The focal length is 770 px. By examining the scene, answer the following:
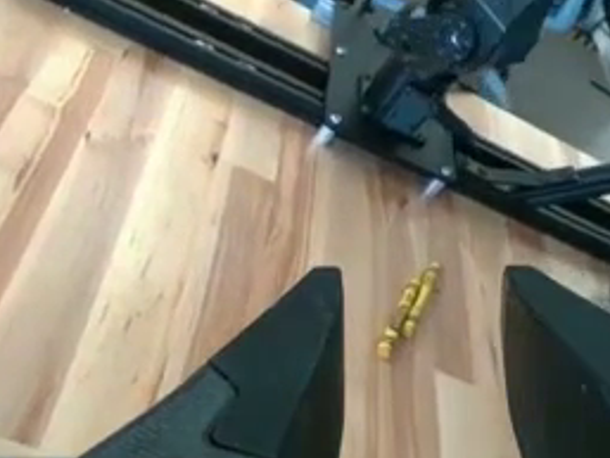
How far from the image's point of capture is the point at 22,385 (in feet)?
1.250

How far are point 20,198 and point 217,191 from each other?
0.132 metres

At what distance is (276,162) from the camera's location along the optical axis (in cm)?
58.4

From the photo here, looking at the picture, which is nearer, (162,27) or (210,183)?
(210,183)

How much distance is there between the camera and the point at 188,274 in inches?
18.65

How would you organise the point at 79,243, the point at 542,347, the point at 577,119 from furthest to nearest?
1. the point at 577,119
2. the point at 79,243
3. the point at 542,347

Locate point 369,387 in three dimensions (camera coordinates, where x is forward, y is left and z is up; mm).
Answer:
(481, -40, -97)

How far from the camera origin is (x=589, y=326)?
0.084 metres

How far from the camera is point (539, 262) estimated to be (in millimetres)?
668

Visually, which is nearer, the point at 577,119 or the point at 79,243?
the point at 79,243

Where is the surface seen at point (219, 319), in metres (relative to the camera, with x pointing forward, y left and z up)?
(0.462, 0.049, -0.052)

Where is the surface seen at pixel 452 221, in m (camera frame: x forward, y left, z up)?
(0.644, -0.125, 0.007)

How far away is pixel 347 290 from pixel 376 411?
0.090m

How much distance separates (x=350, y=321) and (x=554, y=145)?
1.381 feet

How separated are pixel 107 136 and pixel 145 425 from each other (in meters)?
0.473

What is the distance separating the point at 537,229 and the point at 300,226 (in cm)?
26.6

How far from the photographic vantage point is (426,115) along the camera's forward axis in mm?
634

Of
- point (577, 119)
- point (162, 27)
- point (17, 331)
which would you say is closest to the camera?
point (17, 331)

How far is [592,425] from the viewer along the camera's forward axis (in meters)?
0.075

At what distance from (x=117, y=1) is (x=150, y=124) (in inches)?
4.80

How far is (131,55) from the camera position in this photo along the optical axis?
22.97 inches

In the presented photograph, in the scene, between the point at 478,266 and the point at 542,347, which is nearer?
the point at 542,347

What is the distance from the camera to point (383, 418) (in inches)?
18.54
